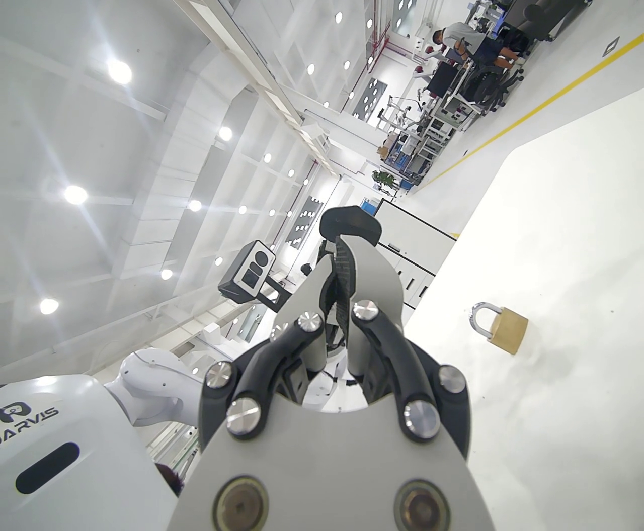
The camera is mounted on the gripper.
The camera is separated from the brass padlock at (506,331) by 26 cm.
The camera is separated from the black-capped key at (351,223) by 24 cm.
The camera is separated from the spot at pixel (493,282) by 36 cm.
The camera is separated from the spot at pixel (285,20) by 360 cm.
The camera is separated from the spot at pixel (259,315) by 638 cm.
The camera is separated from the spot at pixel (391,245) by 209 cm.
